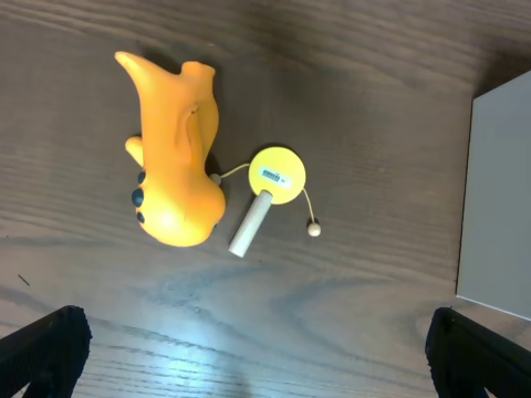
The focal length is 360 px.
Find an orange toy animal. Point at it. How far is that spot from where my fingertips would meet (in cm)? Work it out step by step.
Where the fingertips would meet: at (249, 326), depth ≈ 9.5 cm
Orange toy animal: at (177, 197), depth ≈ 25.2 cm
Forward = object depth - fingertip depth = 25.2 - 9.5 = 15.7 cm
Right of the fingertips ≈ -5.2 cm
Down from the fingertips ≈ -3.5 cm
Total distance = sqrt(forward^2 + right^2 + down^2) = sqrt(15.7^2 + (-5.2)^2 + (-3.5)^2) = 16.9 cm
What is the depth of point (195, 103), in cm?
26.2
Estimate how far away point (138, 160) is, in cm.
30.4
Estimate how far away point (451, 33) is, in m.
0.342
